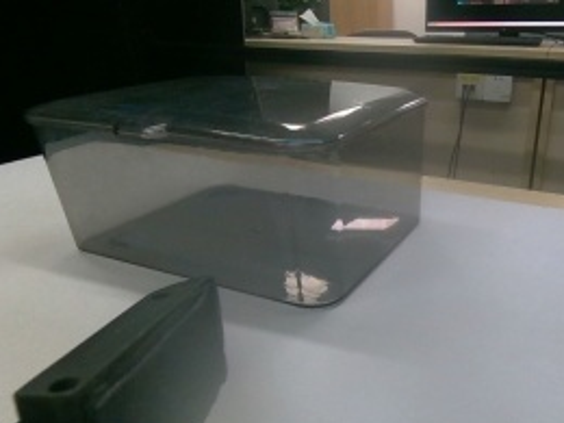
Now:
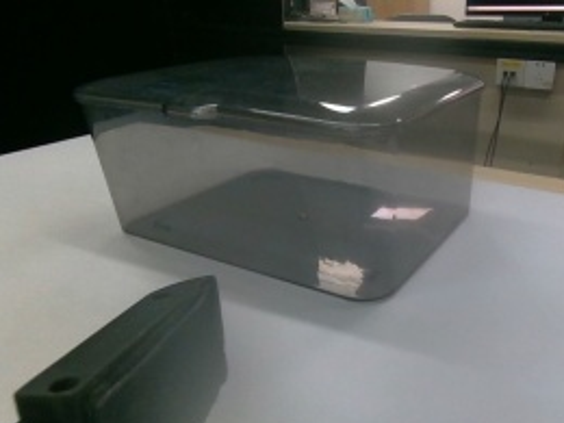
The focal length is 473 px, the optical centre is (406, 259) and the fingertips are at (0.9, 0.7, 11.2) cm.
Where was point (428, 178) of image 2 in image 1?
[377, 190]
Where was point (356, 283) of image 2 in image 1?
[306, 290]
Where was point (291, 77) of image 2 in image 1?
[243, 96]
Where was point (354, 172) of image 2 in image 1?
[305, 186]
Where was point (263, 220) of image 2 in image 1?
[217, 233]
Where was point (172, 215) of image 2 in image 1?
[128, 232]
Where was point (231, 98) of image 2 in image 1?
[180, 118]
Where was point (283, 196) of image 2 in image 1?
[235, 210]
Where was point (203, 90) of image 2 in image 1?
[154, 110]
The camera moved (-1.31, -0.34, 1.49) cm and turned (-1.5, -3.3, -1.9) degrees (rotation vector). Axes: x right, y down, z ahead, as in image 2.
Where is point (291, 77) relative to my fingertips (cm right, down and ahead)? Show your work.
Same point in image 1: (243, 96)
Lens distortion: small
Corrected for the turn = (243, 96) rotated by (1.5, 3.3, 1.9) degrees = (277, 80)
Disparity in x = 277 - 291 = -14 px
Pixels from centre = 277 - 406 = -129 px
Depth = (focal length * move right - pixels from centre * move ahead) / disparity = (473 * (-1.31) - (-129) * 1.49) / (-14) = (-619.63 - (-192.21)) / (-14) = -427.42 / (-14) = 30.5 cm
Right of the camera = (x - centre x) * depth / focal length = (291 - 406) * 30.5 / 473 = -7.4 cm
Down from the camera = (y - centre y) * depth / focal length = (77 - 259) * 30.5 / 473 = -11.7 cm
From the fingertips = (right, down, depth) - fingertips = (-7.4, -11.7, 30.5) - (0.9, 0.7, 11.2) = (-8.3, -12.4, 19.3) cm
Between the fingers? no
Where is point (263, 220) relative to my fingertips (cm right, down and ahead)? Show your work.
Same point in image 1: (217, 233)
Lens distortion: small
Corrected for the turn = (217, 233) rotated by (1.5, 3.3, 1.9) degrees = (249, 216)
Disparity in x = 249 - 263 = -14 px
Pixels from centre = 249 - 406 = -157 px
Depth = (focal length * move right - pixels from centre * move ahead) / disparity = (473 * (-1.31) - (-157) * 1.49) / (-14) = (-619.63 - (-233.93)) / (-14) = -385.7 / (-14) = 27.6 cm
Right of the camera = (x - centre x) * depth / focal length = (263 - 406) * 27.6 / 473 = -8.3 cm
Down from the camera = (y - centre y) * depth / focal length = (220 - 259) * 27.6 / 473 = -2.3 cm
From the fingertips = (right, down, depth) - fingertips = (-8.3, -2.3, 27.6) - (0.9, 0.7, 11.2) = (-9.2, -3.0, 16.4) cm
Between the fingers? no
